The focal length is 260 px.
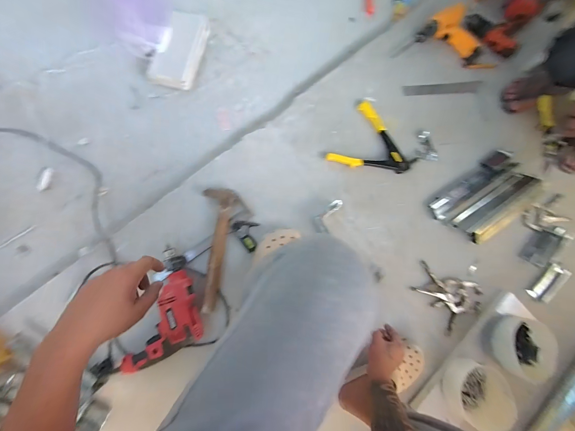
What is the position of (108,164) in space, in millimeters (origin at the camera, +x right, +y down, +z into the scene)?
(-487, -139, 700)

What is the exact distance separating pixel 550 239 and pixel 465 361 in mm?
513

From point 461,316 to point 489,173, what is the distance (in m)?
0.45

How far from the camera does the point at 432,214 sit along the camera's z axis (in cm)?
77.9

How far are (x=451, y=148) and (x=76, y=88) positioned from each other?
3.635 feet

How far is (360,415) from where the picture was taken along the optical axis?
588 mm

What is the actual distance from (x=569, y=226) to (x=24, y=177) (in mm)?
1574

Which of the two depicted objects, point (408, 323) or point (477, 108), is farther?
point (477, 108)

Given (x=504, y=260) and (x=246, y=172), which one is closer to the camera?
(x=246, y=172)

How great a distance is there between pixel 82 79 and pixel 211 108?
34.2 centimetres

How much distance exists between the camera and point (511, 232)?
81.4 cm

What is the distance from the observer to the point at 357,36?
0.89 meters

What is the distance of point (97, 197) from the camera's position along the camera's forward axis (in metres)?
0.67

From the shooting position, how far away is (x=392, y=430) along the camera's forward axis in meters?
0.39

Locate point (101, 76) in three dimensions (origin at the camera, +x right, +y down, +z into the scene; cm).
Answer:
(-51.6, -38.5, 71.1)

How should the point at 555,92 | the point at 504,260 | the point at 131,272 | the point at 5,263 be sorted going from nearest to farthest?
the point at 131,272 → the point at 5,263 → the point at 555,92 → the point at 504,260

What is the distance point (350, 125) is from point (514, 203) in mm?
584

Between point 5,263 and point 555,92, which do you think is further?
point 555,92

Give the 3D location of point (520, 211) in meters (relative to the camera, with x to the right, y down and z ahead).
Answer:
(0.740, -0.012, 0.817)

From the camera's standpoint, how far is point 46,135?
67.3cm

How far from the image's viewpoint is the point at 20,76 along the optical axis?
2.229 feet

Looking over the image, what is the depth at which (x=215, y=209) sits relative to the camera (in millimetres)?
710

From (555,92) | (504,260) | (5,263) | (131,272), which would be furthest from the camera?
(504,260)
